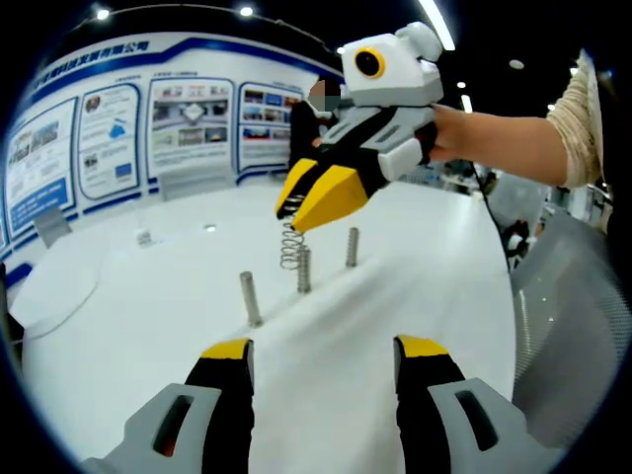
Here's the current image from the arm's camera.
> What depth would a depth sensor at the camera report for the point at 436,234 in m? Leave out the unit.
0.452
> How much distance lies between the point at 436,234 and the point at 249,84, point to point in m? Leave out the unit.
2.472
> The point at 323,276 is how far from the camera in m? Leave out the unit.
0.280
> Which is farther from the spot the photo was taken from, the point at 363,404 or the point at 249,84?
point at 249,84
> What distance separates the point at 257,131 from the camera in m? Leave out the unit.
2.117
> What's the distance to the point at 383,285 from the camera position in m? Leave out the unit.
0.261
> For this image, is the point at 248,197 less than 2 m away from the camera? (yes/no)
Yes.
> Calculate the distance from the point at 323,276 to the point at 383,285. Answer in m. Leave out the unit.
0.081
